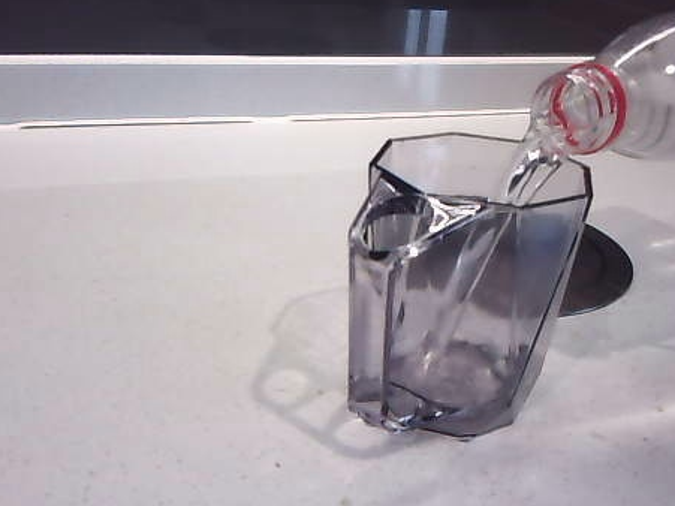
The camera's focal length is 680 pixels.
Operator: Which is the more distant of the mug at (469, 292) and the stream at (512, 180)?
Robot: The stream
Operator: What's the difference between how far the spot at (362, 117) is and how far the spot at (635, 345) is from the camera? (Unit: cm)
Robot: 36 cm
Operator: I need to know: is the spot at (639, 346) over 40 cm from the camera? Write 1 for yes and 0 for no.
Robot: 0
Operator: I want to know how far the spot at (410, 156) is from the camera. (Unit: cm)
Robot: 26 cm
Operator: Give me the range from the camera to the spot at (277, 65). (Unit: cm)
Robot: 65 cm
Operator: What's the camera's distance to the spot at (66, 398)? (Unit: cm)
Robot: 28 cm
